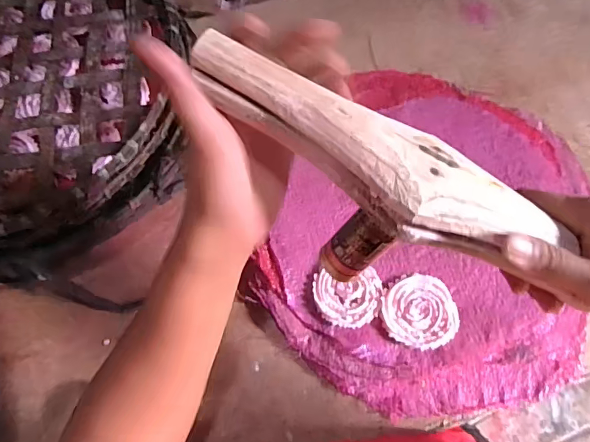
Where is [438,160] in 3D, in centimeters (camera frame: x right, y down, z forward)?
(8.2, -3.5, 26.6)

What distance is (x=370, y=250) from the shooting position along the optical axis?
317 mm

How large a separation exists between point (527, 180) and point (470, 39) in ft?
0.808

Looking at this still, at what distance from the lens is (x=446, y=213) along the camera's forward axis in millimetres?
257

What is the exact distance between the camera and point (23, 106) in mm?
536

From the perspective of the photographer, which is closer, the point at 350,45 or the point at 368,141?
the point at 368,141

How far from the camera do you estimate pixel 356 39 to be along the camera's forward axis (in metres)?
0.686

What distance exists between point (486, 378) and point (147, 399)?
1.127 feet

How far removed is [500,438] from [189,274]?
3.311 feet

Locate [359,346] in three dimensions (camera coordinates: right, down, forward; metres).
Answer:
(0.068, 0.133, 0.492)

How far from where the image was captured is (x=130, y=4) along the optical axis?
564 millimetres

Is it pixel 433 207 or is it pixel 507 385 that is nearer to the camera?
pixel 433 207

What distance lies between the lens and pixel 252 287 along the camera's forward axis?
20.80 inches

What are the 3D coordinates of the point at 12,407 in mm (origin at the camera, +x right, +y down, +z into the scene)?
(-301, 199, 496)

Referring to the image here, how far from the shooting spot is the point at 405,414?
1.557ft

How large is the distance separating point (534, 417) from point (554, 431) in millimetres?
44

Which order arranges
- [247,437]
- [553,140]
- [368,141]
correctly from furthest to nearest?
[553,140]
[247,437]
[368,141]

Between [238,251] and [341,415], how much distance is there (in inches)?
10.85

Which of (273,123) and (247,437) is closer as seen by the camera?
(273,123)

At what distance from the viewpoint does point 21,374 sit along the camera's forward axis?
1.683ft

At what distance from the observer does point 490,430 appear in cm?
104.1

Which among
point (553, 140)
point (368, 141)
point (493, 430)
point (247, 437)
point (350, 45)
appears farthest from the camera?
point (493, 430)

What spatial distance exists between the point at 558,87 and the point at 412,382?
441mm
